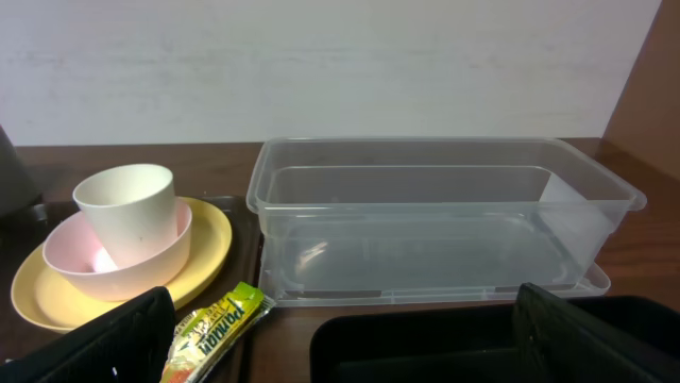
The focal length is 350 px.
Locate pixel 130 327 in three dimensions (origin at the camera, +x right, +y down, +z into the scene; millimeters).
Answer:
(-46, 31, 76)

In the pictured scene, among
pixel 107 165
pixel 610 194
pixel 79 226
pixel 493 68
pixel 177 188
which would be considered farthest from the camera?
pixel 493 68

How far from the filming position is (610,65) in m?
0.58

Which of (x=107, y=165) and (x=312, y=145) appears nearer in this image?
(x=312, y=145)

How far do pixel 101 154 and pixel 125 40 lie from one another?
0.613ft

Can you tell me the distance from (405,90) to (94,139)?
1.778ft

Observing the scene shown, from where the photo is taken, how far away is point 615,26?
54.9cm

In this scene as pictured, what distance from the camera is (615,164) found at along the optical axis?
54.9 cm

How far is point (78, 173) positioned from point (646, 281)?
713mm

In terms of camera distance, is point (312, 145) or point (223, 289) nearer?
point (223, 289)

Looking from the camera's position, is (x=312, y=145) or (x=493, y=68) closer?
(x=312, y=145)

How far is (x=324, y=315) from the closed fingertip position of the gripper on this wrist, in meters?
0.21

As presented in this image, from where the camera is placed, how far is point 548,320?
0.08 m

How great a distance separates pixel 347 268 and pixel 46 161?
542 mm

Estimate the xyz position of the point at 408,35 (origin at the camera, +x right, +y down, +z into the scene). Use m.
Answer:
(0.112, -0.240, 0.536)

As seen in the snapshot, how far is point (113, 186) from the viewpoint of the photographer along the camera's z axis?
1.028 ft

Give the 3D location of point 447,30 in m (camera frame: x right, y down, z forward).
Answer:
(0.174, -0.249, 0.535)

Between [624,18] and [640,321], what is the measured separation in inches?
20.53

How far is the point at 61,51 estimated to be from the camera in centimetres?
51.7

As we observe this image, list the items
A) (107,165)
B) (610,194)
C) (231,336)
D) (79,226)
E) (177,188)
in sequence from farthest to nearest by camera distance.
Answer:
1. (107,165)
2. (177,188)
3. (79,226)
4. (610,194)
5. (231,336)

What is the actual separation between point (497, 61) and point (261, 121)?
16.00 inches

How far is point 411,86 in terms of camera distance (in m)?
0.58

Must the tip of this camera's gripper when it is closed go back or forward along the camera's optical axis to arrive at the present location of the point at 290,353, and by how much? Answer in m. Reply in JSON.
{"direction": "forward", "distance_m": 0.163}

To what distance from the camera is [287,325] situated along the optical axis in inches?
11.03

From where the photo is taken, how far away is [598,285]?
31.4 centimetres

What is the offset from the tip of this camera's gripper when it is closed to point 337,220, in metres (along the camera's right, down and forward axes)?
(0.001, -0.011, 0.169)

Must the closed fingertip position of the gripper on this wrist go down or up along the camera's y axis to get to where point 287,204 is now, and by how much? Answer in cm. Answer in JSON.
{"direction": "up", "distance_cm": 2.4}
